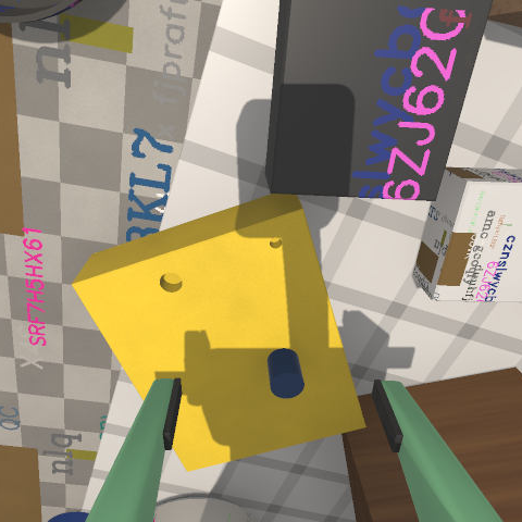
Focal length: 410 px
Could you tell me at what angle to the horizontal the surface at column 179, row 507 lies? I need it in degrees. 90°
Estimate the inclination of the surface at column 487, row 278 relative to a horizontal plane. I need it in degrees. 0°
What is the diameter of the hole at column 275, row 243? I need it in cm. 0.4 cm
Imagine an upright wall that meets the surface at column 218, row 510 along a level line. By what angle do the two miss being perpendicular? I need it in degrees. 90°
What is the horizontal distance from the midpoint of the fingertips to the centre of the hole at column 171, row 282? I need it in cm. 3.8 cm
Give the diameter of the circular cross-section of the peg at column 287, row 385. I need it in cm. 1.3 cm
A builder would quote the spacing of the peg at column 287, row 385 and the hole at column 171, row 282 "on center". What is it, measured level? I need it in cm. 5.9 cm
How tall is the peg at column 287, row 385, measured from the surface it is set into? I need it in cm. 1.5 cm
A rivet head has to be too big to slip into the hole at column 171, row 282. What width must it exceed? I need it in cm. 0.9 cm
